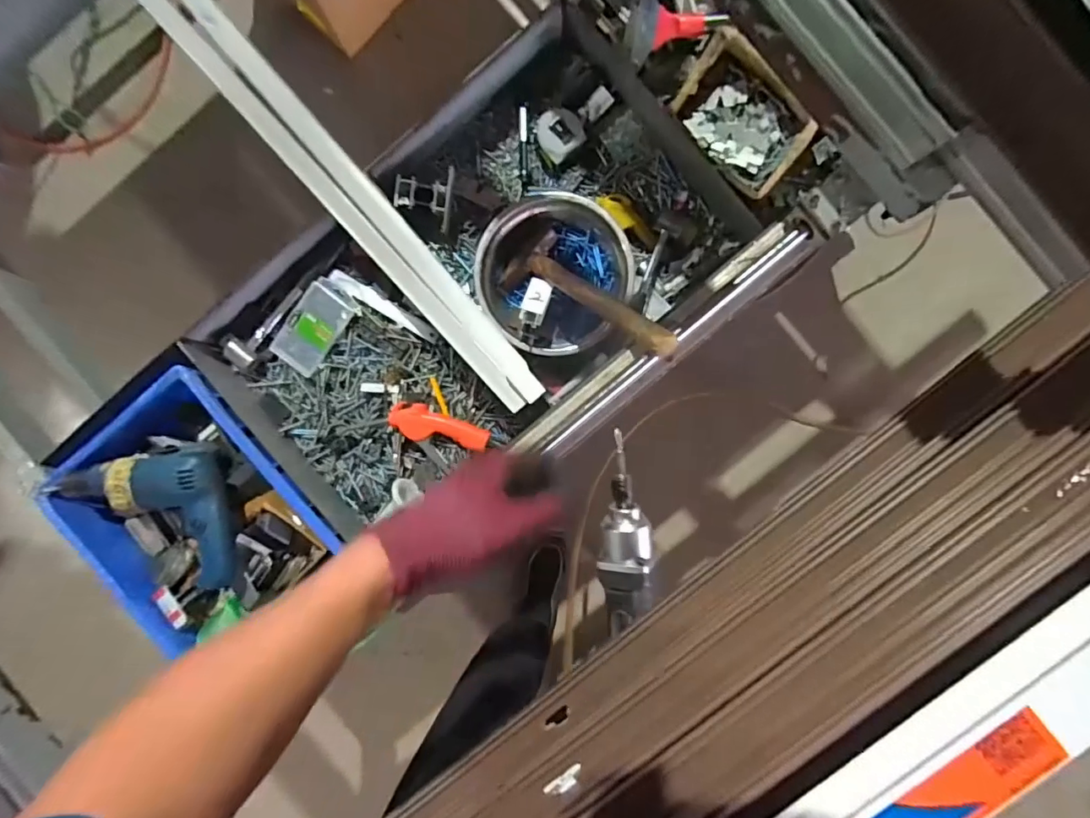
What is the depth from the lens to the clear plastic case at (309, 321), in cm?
73.0
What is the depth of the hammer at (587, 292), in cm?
59.8
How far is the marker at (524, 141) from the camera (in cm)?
73.4
